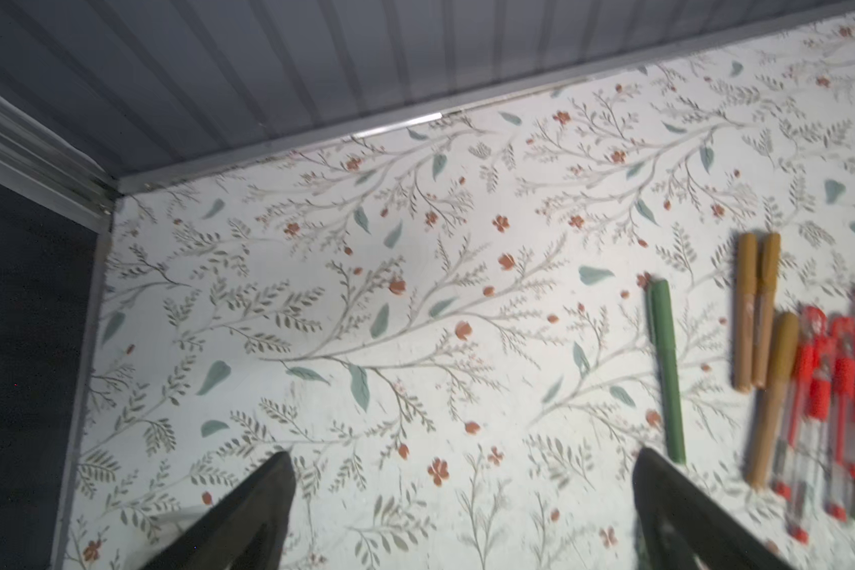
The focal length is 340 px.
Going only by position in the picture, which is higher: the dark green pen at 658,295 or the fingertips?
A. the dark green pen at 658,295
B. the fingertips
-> A. the dark green pen at 658,295
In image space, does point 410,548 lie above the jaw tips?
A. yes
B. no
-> B. no
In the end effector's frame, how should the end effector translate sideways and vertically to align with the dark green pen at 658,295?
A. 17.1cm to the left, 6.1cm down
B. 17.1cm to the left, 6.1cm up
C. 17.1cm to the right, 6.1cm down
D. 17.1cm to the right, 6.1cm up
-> C. 17.1cm to the right, 6.1cm down
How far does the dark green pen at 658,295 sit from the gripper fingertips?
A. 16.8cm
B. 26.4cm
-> B. 26.4cm
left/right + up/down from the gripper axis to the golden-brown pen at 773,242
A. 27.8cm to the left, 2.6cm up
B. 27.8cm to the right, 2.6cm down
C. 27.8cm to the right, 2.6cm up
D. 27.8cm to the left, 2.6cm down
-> B. 27.8cm to the right, 2.6cm down
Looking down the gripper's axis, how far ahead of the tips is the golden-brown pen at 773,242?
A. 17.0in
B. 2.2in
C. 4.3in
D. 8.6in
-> D. 8.6in
